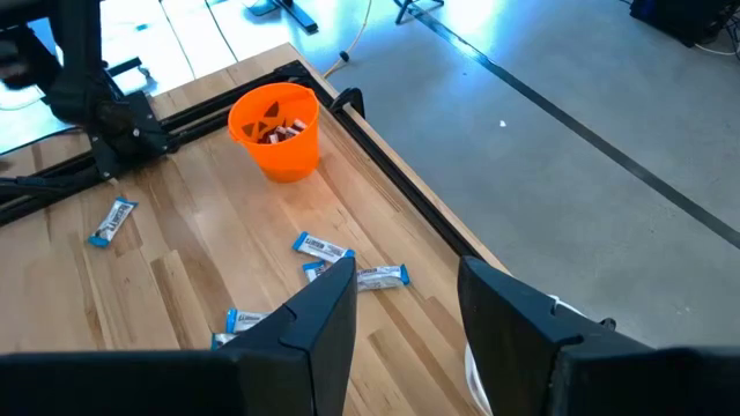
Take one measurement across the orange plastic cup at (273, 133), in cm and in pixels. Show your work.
Real size ≈ 16.8 cm
Edges: (273, 83), (273, 179)
Size in pixels = 179 − 83 = 96 px
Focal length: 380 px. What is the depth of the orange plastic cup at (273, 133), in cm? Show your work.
Distance = focal length × real size ÷ size in pixels = 380 × 16.8 ÷ 96 = 66.5 cm
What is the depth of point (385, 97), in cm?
208.6
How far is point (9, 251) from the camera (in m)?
0.617
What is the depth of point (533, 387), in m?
0.065
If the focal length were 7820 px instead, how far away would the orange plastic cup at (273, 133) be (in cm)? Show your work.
Distance = focal length × real size ÷ size in pixels = 7820 × 16.8 ÷ 96 = 1368.5 cm
